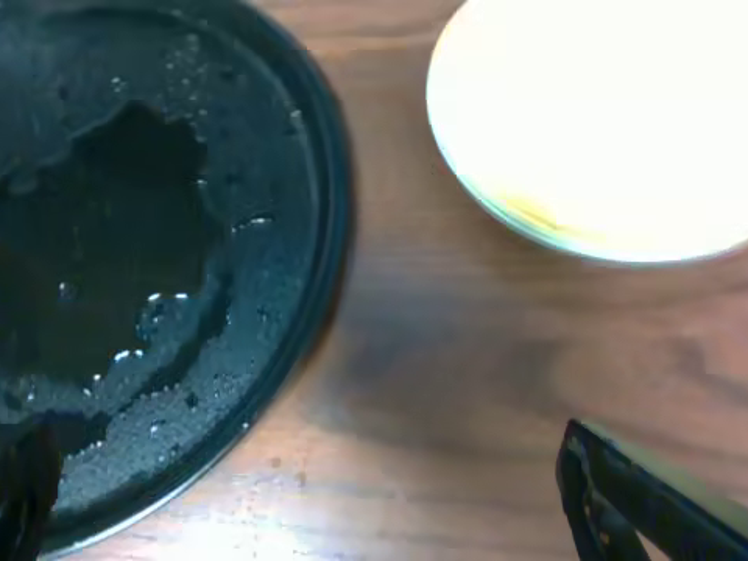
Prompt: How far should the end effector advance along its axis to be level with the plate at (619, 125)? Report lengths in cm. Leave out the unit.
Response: 20.4

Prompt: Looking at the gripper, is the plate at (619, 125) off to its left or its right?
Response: right

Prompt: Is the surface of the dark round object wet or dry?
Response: The surface of the dark round object is wet.

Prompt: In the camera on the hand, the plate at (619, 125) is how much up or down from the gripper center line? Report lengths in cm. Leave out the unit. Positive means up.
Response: +3.5

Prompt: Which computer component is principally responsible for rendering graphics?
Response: The graphics processing unit (GPU).

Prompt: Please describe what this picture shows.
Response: The picture shows a dark round object with liquid and droplets on it beside a bright white round object on a brown wood-grain surface, with dark gripper parts at the lower edges.

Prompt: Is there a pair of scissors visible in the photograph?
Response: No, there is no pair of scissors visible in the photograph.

